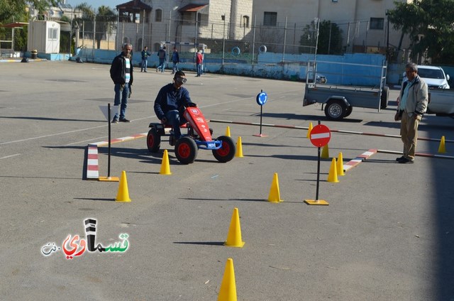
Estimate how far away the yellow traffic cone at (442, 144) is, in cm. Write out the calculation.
Endpoints: (442, 135), (442, 153)
True size ≈ 40.3 cm
Size in pixels = 153 - 135 = 18 px
Focal length ≈ 690 px
Distance = focal length * true size / size in pixels = 690 * 40.3 / 18 = 1544.8 cm
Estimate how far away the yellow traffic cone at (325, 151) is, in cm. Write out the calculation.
Endpoints: (327, 144), (327, 159)
True size ≈ 29.1 cm
Size in pixels = 159 - 144 = 15 px
Distance = focal length * true size / size in pixels = 690 * 29.1 / 15 = 1338.6 cm
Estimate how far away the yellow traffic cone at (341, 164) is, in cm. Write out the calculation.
Endpoints: (339, 152), (342, 175)
True size ≈ 40.1 cm
Size in pixels = sqrt((342 - 339)^2 + (175 - 152)^2) = 23 px
Distance = focal length * true size / size in pixels = 690 * 40.1 / 23 = 1203.0 cm
